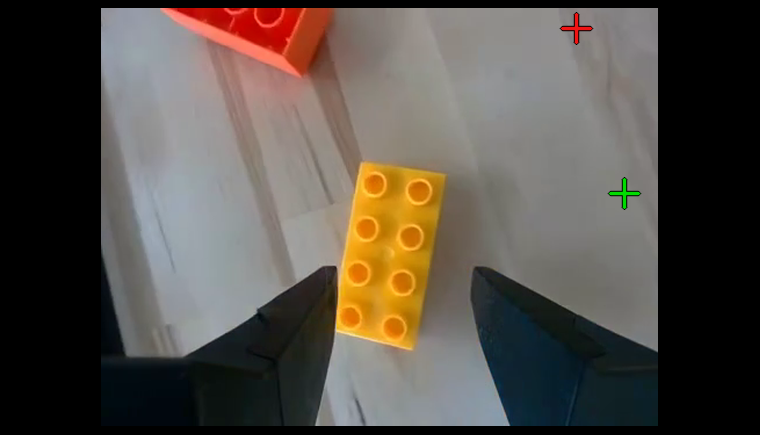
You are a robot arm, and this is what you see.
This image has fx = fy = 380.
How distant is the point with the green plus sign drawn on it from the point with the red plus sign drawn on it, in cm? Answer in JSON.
{"value_cm": 6.6}
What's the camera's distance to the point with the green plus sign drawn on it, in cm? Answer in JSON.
{"value_cm": 13.9}
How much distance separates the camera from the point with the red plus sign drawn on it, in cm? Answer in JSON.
{"value_cm": 14.5}
